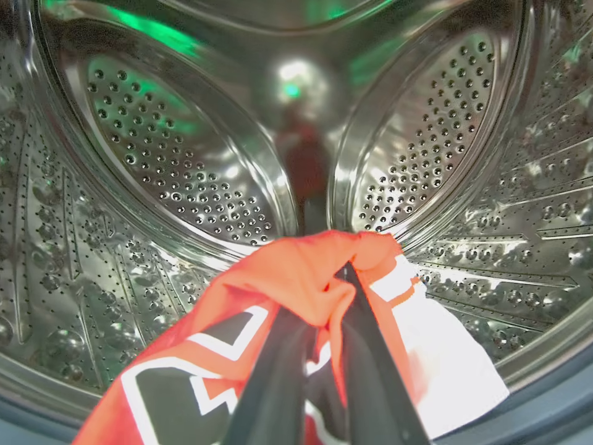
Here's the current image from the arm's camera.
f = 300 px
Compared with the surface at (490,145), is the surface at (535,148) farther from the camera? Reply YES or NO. NO.
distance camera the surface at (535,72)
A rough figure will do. 26 cm.
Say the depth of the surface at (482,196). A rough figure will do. 32 cm.
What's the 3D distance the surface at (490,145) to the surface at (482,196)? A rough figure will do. 6 cm.
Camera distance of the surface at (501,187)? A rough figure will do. 30 cm.
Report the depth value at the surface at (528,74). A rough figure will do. 27 cm.
